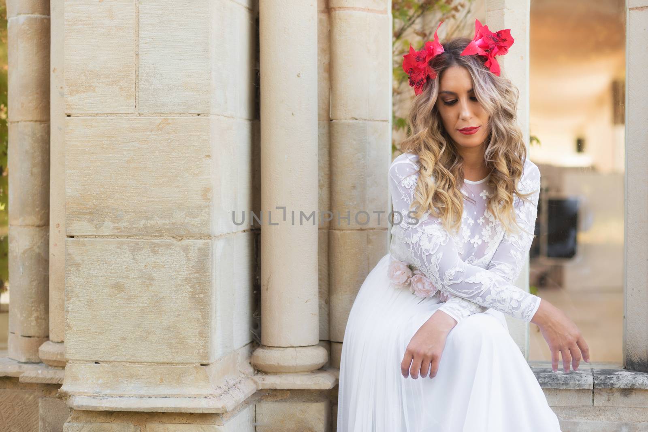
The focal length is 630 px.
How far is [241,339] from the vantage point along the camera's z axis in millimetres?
2320

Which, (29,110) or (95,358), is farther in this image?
(29,110)

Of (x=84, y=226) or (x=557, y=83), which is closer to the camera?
(x=84, y=226)

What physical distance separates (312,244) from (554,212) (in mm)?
1525

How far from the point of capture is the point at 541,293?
5.68 metres

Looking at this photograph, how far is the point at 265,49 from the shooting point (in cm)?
230

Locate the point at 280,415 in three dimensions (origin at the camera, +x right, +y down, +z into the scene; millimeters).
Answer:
(-165, 750, 2352)

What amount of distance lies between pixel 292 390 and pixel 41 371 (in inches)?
39.6

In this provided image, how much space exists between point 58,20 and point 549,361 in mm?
2458

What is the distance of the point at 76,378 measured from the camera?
82.0 inches

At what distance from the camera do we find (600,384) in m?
2.41

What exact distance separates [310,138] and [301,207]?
0.26m

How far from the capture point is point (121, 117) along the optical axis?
6.67ft

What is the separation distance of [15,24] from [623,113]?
260cm

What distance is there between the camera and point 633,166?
8.00ft

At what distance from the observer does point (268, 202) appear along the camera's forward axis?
7.59 feet

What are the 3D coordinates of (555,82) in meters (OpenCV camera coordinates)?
(2.27, -1.31, 6.14)

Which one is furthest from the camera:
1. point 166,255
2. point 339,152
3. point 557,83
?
point 557,83

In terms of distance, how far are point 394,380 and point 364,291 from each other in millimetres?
417

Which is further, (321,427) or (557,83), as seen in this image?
(557,83)

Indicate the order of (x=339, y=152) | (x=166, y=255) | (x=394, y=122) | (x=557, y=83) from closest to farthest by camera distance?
(x=166, y=255), (x=339, y=152), (x=394, y=122), (x=557, y=83)

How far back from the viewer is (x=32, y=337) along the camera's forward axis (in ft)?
8.43

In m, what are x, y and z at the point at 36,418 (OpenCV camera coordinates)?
(-1.16, 0.82, 2.53)
